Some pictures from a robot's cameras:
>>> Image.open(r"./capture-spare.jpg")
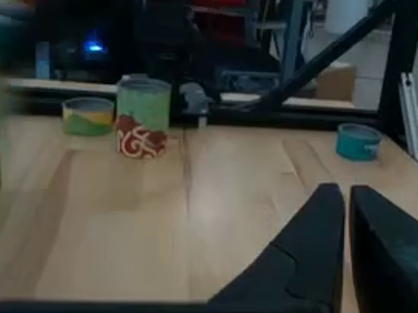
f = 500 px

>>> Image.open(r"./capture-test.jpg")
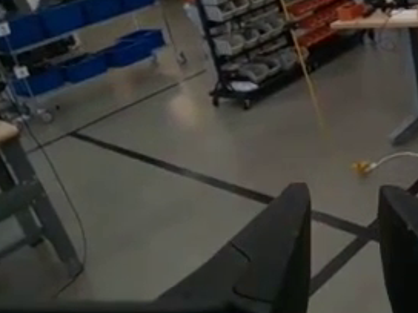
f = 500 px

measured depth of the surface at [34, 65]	537cm
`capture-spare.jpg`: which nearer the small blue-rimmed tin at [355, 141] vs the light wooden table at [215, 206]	The light wooden table
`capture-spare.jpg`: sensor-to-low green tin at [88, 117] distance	69cm
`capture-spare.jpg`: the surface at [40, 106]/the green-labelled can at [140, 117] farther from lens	The surface at [40, 106]
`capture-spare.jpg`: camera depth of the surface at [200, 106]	77cm
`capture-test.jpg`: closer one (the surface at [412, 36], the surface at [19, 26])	The surface at [412, 36]
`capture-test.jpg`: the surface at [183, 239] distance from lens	279cm
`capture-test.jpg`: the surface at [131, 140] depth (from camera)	446cm
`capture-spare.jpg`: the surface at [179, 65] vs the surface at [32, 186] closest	The surface at [32, 186]
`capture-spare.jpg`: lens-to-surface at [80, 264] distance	42cm
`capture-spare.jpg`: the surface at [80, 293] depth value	39cm
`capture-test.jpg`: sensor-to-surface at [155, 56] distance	604cm
